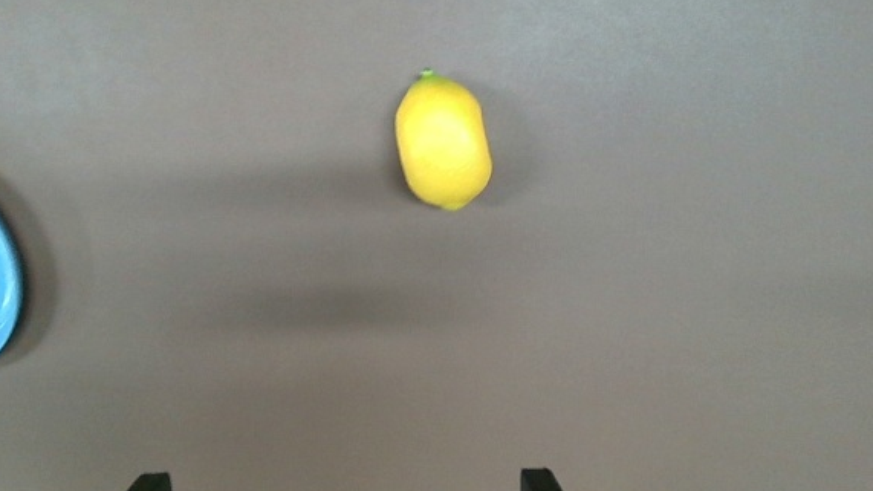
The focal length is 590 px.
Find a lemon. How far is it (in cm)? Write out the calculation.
Pixel: (442, 149)
Edges: (426, 69), (456, 208)
Size in the image = sqrt((456 - 426)^2 + (208 - 69)^2) = 142 px
True size ≈ 9.4 cm
Depth = focal length * true size / size in the image = 590 * 9.4 / 142 = 39.1 cm
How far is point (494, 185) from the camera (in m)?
0.42
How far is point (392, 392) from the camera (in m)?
0.48
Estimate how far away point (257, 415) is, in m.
0.51
